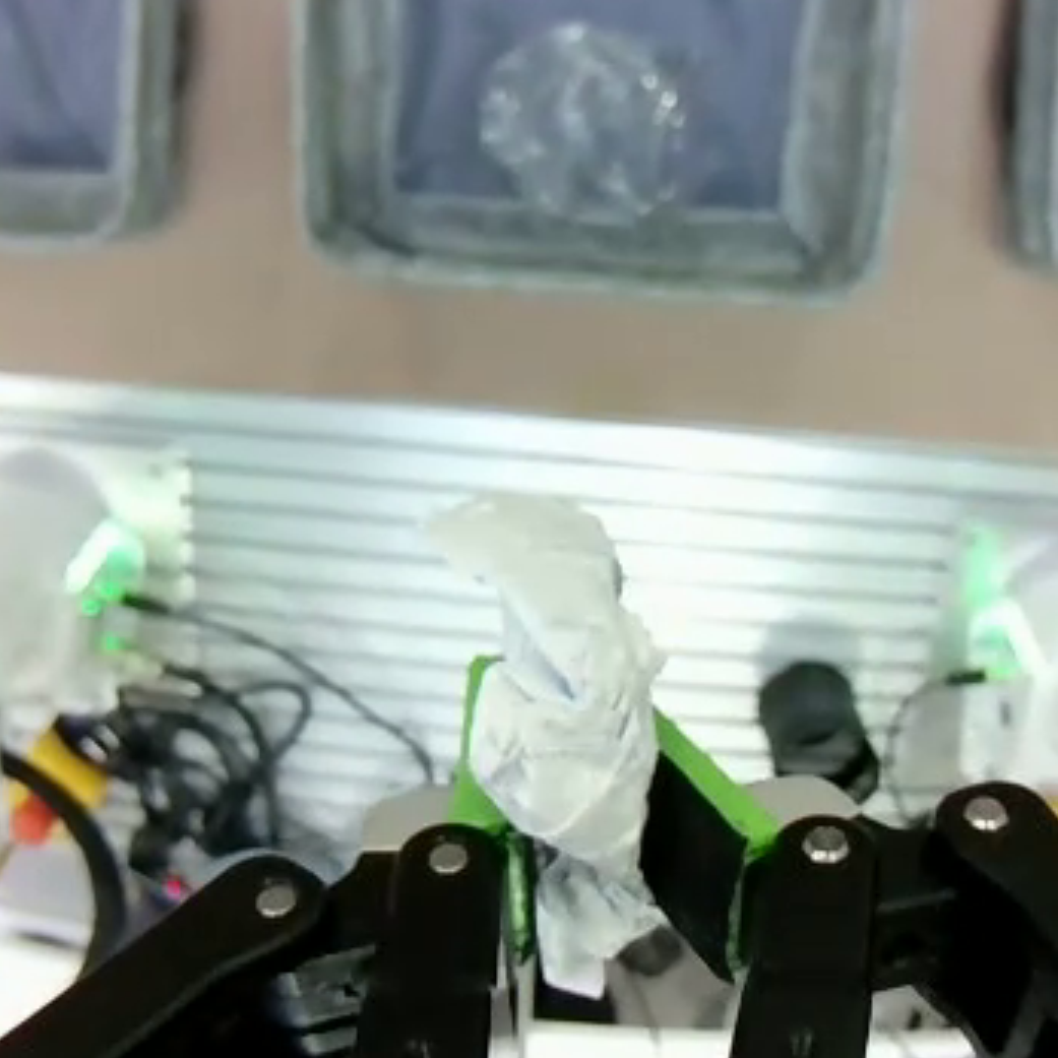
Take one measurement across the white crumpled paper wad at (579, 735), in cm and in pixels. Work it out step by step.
Real size ≈ 2.1 cm
Edges: (463, 754), (653, 724)
Size in the image = √((653 - 463)² + (754 - 724)²) = 192 px
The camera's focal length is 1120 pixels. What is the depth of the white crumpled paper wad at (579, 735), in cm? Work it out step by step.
Distance = focal length × real size / size in the image = 1120 × 2.1 / 192 = 12.2 cm
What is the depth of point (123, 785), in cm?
89.8
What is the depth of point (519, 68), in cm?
54.6
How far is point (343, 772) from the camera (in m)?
0.899
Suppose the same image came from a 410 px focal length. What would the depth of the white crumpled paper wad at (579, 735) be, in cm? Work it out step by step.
Distance = focal length × real size / size in the image = 410 × 2.1 / 192 = 4.5 cm
